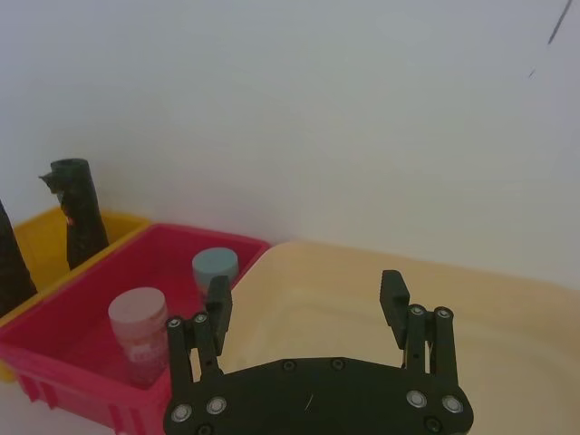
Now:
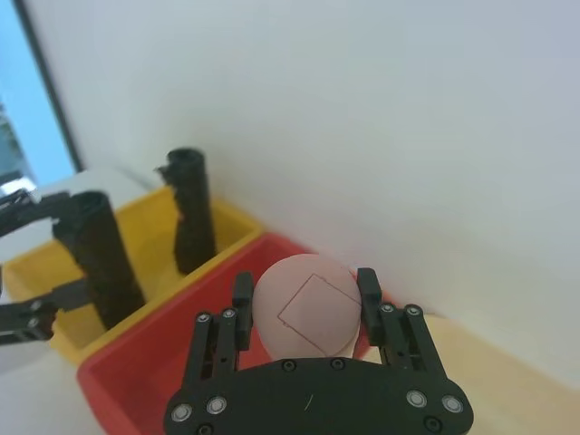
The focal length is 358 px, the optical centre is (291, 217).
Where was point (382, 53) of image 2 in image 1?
[214, 54]
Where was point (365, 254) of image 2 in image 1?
[238, 212]
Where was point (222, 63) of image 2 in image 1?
[91, 86]
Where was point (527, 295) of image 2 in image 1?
[344, 197]
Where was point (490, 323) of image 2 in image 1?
[332, 230]
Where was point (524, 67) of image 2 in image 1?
[295, 47]
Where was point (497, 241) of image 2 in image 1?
[316, 164]
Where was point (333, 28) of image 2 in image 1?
[176, 43]
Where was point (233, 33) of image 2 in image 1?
[98, 59]
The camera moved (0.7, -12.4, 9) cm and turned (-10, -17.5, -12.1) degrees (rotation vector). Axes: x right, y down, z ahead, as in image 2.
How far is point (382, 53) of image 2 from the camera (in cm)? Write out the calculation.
Same point in image 1: (214, 54)
Lens distortion: small
Without the rotation = (214, 54) rotated by (10, 17.5, 12.1) degrees = (368, -30)
Shift in y = -30 - 53 = -83 px
Pixels from centre = -30 - 217 = -247 px
Depth = (focal length * move down - pixels from centre * move ahead) / shift = (358 * (-12.4) - (-247) * 9) / (-83) = (-4439.2 - (-2223)) / (-83) = -2216.2 / (-83) = 26.7 cm
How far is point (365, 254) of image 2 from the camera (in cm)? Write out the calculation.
Same point in image 1: (238, 212)
Lens distortion: small
Without the rotation = (238, 212) rotated by (10, 17.5, 12.1) degrees = (357, 149)
Shift in y = 149 - 254 = -105 px
Pixels from centre = 149 - 217 = -68 px
Depth = (focal length * move down - pixels from centre * move ahead) / shift = (358 * (-12.4) - (-68) * 9) / (-105) = (-4439.2 - (-612)) / (-105) = -3827.2 / (-105) = 36.4 cm
